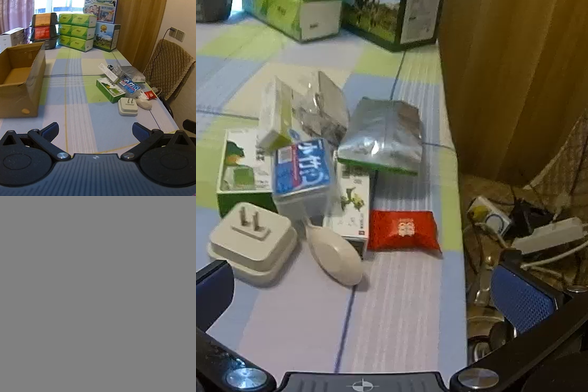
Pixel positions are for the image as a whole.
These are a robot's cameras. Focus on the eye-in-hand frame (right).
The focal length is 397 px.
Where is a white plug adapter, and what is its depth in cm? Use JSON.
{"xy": [251, 241], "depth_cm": 30.7}
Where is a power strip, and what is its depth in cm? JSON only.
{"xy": [548, 234], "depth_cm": 71.5}
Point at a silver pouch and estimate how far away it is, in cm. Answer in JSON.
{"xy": [383, 137], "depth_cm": 40.3}
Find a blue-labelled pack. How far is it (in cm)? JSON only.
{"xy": [304, 173], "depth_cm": 34.4}
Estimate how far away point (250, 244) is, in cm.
30.4
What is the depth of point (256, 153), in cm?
39.8
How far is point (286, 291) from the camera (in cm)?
30.6
